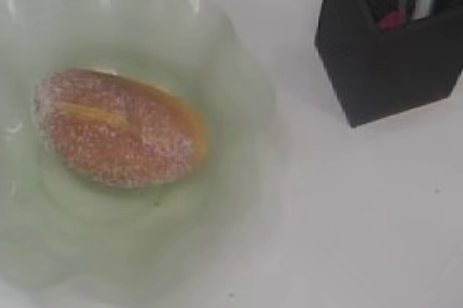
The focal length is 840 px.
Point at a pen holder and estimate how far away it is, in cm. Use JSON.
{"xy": [387, 72], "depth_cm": 50.1}
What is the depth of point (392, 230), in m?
0.54
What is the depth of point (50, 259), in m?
0.51
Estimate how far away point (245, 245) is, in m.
0.54
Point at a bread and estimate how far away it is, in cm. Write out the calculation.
Location: (121, 131)
Opposite edges: (34, 110), (204, 153)
Size in pixels = √((204 − 34)² + (153 − 110)²) = 175 px
Physical size ≈ 10.9 cm
Distance from the camera = focal length × physical size ÷ size in pixels = 840 × 10.9 ÷ 175 = 52.3 cm
